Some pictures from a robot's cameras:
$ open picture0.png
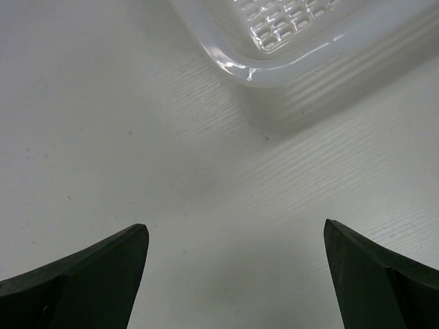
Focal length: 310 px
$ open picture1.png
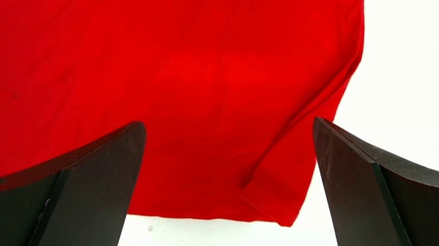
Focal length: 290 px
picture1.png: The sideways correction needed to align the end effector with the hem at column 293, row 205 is 2.2 inches right.
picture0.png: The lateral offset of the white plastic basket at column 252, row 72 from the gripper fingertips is 0.4 inches right.
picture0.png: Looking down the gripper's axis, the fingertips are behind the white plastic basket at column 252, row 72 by 2.8 inches.
